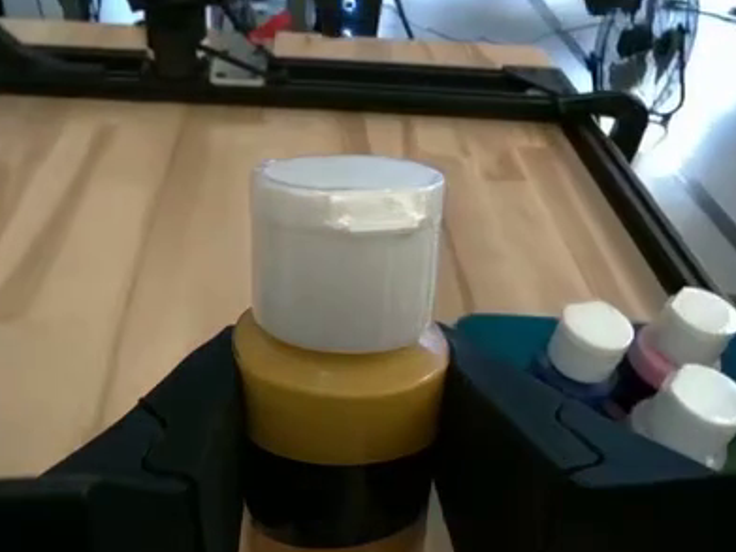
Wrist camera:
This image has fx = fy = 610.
> Please estimate how far the point at [576, 225] lies from the point at [689, 34].
[A] 716 cm [B] 1277 cm [C] 402 cm [D] 225 cm
[D] 225 cm
> What is the range offset of the point at [697, 170] behind the point at [422, 221]?
[A] 56 cm [B] 28 cm [C] 220 cm [D] 111 cm
[C] 220 cm
> What's the z-distance of the point at [689, 34] from the camera?
[A] 347 cm [B] 155 cm [C] 232 cm
[C] 232 cm
> Based on this photo, what's the distance between the point at [657, 134] and the point at [693, 194]?
[A] 19 cm [B] 40 cm
[B] 40 cm
